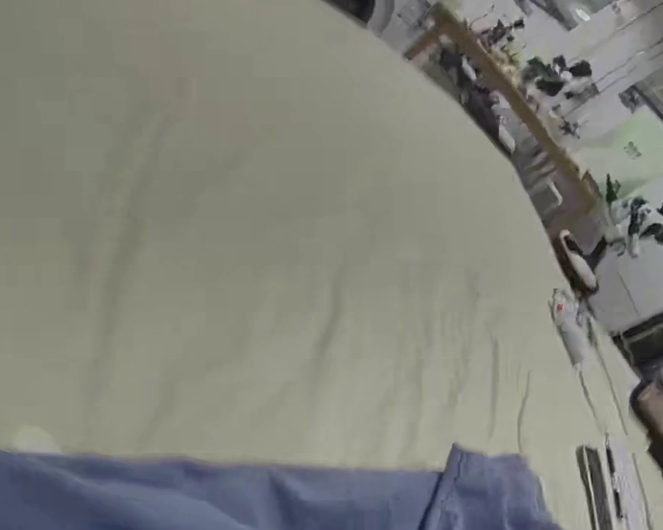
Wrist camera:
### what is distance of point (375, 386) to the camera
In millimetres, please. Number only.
286

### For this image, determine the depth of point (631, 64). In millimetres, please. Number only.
5231

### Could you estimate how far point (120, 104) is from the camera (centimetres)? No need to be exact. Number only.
26

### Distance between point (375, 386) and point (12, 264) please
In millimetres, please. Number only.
238

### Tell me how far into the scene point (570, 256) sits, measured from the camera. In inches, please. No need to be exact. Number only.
144

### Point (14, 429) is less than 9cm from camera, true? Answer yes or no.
no

